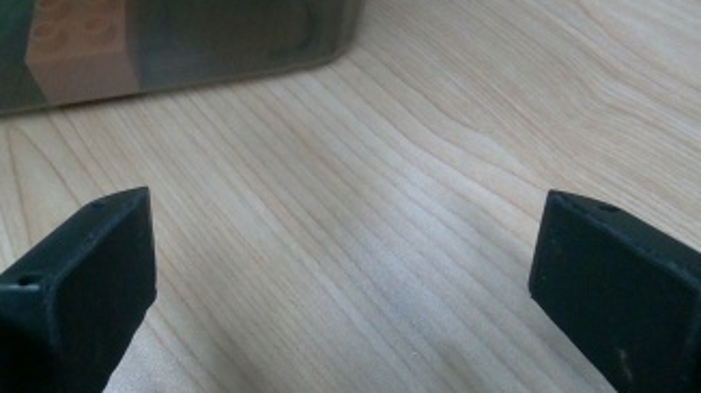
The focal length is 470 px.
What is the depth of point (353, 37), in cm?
18.4
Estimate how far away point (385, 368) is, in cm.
11.6
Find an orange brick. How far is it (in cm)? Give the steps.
Pixel: (80, 56)
Endpoints: (27, 52), (131, 38)
Span in pixels = sqrt((131 - 27)^2 + (52 - 38)^2) = 105 px
Physical span ≈ 3.2 cm
Distance = focal length * physical span / span in pixels = 470 * 3.2 / 105 = 14.3 cm
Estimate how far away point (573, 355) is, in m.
0.118
